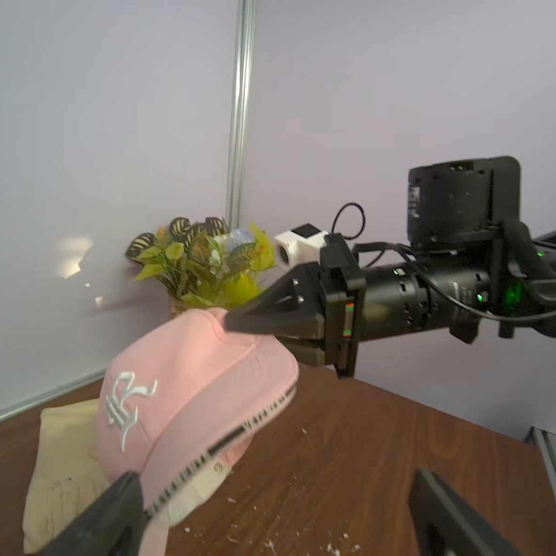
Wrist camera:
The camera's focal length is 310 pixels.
Compared with the fingertips, the pink fabric baseball cap at <195, 387> sits off to the side by 4.4 cm left.
To be level with the pink fabric baseball cap at <195, 387>, the gripper must still advance 7.8 cm.
